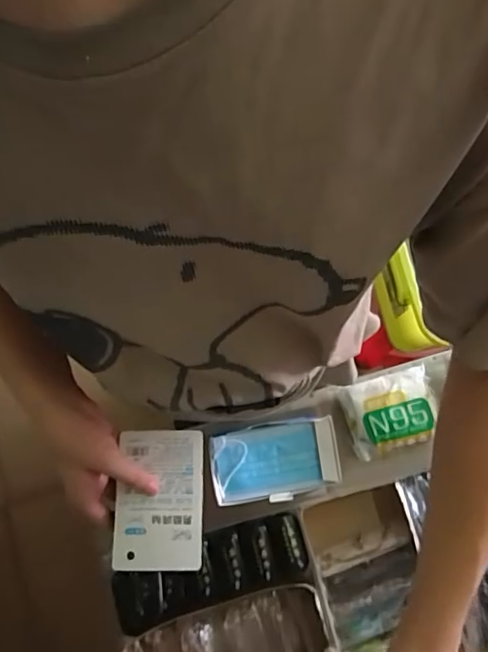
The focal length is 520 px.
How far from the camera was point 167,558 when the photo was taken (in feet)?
1.629

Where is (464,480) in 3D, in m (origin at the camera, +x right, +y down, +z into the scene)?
(0.173, 0.121, 0.407)

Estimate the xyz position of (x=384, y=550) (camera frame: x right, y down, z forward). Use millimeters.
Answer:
(216, 343, 789)

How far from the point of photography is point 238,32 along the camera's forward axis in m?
0.206

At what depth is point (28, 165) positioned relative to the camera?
0.831 ft

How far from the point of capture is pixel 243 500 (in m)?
0.770

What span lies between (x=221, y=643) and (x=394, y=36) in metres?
0.780

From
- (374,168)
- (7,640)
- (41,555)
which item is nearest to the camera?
(374,168)

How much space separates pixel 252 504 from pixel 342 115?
2.120 feet

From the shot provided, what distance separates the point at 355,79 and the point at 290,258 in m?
0.105

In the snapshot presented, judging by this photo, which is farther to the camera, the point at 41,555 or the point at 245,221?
the point at 41,555

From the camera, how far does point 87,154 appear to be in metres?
0.242

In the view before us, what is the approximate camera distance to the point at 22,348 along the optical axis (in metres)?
0.473

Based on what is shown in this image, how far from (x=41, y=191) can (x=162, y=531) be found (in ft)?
1.184

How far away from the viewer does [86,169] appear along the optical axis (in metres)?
0.249

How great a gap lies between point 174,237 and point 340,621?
0.693m

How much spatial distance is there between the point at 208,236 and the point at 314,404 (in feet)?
2.052

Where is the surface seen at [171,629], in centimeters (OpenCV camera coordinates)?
(-11.3, 46.8, 78.7)

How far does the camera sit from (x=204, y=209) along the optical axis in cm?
27.2

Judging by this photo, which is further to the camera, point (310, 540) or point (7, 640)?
point (7, 640)

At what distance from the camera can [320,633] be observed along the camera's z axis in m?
0.746

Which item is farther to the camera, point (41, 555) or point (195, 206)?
point (41, 555)

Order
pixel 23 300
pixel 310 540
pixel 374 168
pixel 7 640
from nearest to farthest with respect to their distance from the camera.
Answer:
pixel 374 168
pixel 23 300
pixel 310 540
pixel 7 640
